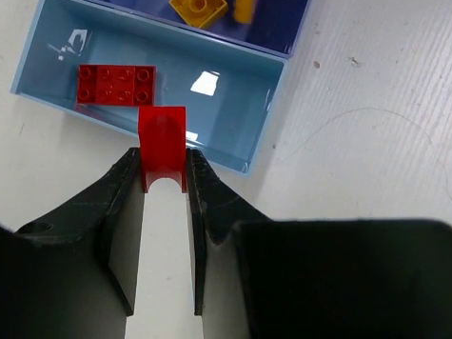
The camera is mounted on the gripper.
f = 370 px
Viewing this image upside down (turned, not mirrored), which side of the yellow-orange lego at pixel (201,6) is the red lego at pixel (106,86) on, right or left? Right.
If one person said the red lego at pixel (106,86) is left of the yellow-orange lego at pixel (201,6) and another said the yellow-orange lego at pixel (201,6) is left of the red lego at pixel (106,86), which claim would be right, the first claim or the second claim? The first claim.
